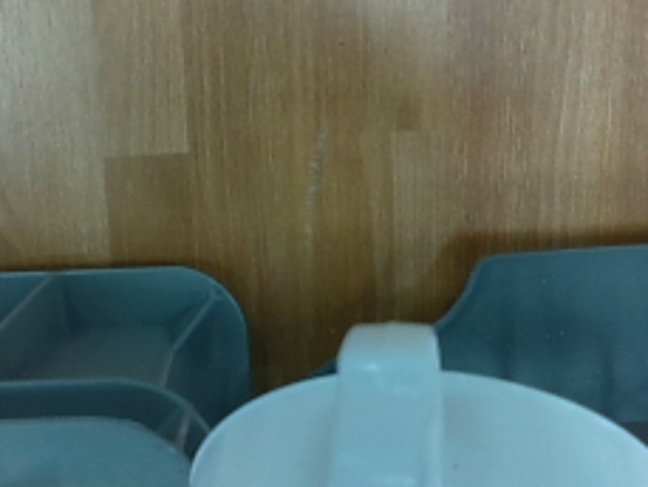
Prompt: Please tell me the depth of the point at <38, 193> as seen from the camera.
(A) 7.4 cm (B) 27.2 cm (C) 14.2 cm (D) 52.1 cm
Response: B

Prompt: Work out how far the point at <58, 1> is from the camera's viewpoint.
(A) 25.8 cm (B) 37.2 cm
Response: A

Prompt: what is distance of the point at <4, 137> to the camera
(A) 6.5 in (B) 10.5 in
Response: B

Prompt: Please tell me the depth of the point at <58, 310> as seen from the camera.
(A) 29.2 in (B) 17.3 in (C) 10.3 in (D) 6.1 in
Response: C

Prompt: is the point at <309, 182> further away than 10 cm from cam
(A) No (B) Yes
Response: B

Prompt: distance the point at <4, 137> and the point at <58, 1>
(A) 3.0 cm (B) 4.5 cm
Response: B

